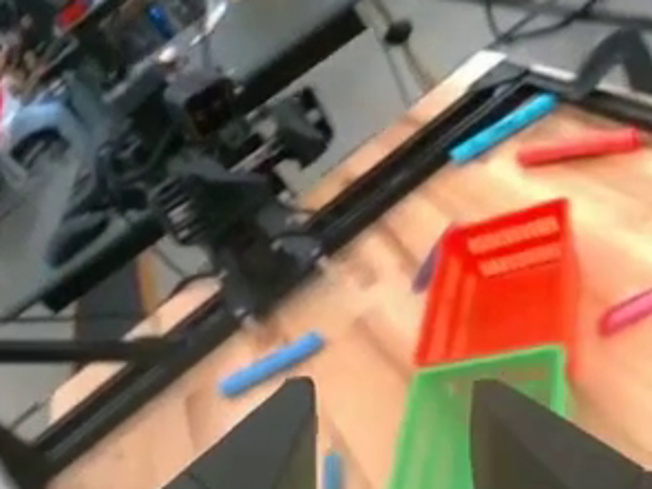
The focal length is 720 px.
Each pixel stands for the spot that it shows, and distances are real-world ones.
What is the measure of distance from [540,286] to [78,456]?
567mm

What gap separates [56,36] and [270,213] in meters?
3.816

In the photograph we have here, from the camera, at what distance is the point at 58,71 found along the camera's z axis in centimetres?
413.8

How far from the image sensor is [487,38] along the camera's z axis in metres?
3.177

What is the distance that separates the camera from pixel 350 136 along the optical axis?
3228 millimetres

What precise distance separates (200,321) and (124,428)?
150mm

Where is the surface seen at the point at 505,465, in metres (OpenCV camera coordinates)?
(0.022, 0.027, 0.087)

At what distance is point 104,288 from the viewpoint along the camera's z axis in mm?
1165

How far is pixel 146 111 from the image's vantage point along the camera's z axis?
661mm

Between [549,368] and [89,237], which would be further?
[89,237]

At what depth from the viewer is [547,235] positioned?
0.595 m

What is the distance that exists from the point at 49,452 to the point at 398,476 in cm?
55.0

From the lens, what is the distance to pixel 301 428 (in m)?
0.085

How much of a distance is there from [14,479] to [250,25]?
0.801 m

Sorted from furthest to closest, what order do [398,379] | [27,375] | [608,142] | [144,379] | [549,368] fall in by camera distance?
[27,375] → [144,379] → [608,142] → [398,379] → [549,368]

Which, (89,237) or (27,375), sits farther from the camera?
(27,375)

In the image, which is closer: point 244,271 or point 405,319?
point 405,319

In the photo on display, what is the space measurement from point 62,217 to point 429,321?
2.905ft

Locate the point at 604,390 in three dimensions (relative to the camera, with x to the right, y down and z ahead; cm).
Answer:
(19.2, 10.1, 48.6)

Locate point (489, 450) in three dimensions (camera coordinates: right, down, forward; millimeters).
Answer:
(22, 27, 93)

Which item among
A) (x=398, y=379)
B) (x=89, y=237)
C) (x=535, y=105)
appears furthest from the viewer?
(x=89, y=237)

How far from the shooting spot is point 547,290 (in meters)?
0.580

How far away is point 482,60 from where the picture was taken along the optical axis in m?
0.974
